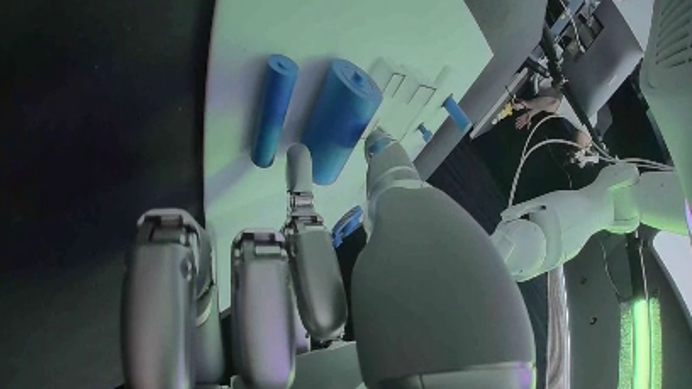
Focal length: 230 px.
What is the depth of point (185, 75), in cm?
7.0
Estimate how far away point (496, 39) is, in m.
0.25
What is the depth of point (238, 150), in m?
0.12
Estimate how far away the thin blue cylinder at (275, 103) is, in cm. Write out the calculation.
True span ≈ 4.9 cm
Edges: (262, 167), (285, 56)
Apparent span = sqrt((285 - 262)^2 + (167 - 56)^2) = 113 px
Depth = focal length * true span / apparent span = 230 * 4.9 / 113 = 10.0 cm
